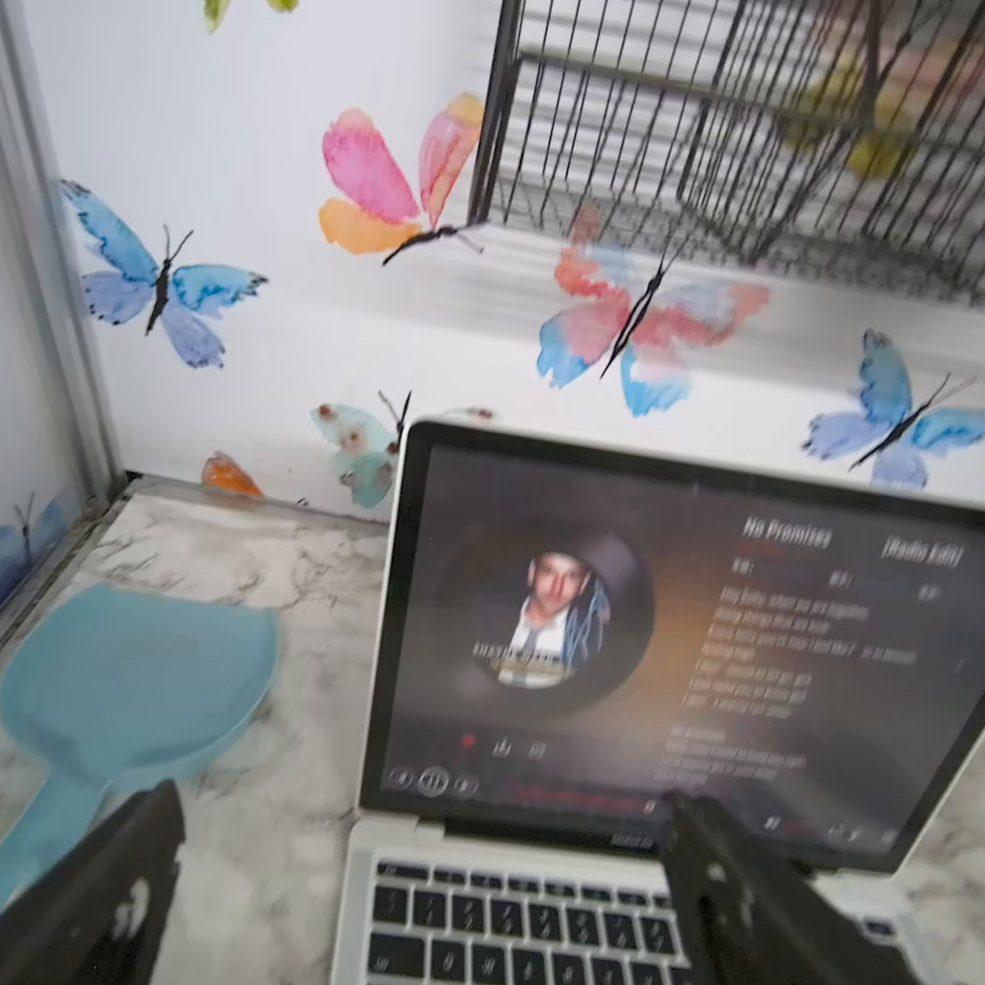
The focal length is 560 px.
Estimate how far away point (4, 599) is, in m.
0.447
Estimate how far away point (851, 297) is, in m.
0.378
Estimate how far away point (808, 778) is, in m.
0.290
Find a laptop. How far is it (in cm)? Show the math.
Location: (648, 626)
Endpoints: (370, 703), (953, 781)
Apparent span = √((953 - 370)² + (781 - 703)²) = 588 px
True span ≈ 29.4 cm
Depth = focal length · true span / apparent span = 560 · 29.4 / 588 = 28.0 cm
